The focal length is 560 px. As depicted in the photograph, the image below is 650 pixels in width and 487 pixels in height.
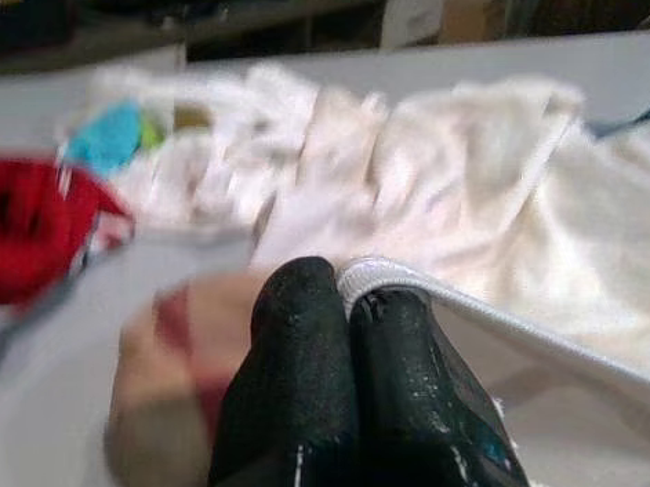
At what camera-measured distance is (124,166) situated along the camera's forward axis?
0.39 meters

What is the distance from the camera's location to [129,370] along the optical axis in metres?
0.21

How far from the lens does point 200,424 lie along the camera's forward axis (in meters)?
0.18

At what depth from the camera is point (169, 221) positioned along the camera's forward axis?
345 millimetres

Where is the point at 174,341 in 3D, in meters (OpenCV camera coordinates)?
(-0.058, 0.038, 0.214)

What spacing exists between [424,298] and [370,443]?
0.087 feet

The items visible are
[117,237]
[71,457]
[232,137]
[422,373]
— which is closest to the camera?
[422,373]

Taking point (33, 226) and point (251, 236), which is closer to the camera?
point (33, 226)

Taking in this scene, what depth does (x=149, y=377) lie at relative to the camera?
0.647 feet

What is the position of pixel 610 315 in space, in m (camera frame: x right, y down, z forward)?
(0.133, 0.034, 0.269)

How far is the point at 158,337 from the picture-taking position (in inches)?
8.57

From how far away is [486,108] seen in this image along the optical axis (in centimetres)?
46.9

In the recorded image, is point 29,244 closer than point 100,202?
Yes

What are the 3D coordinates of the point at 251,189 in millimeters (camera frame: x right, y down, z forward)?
(-47, -34, 357)

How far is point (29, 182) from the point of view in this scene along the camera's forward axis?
10.79 inches

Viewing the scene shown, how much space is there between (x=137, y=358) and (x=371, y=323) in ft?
0.52

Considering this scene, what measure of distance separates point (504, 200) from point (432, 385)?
305 millimetres

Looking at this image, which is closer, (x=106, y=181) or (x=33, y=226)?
(x=33, y=226)

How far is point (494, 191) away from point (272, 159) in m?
0.15

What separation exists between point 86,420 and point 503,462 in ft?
0.66

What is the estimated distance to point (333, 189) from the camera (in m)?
0.35

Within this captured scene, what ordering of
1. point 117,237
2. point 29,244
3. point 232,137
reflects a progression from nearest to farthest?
1. point 29,244
2. point 117,237
3. point 232,137

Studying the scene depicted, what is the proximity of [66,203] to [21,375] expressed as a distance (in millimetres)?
97
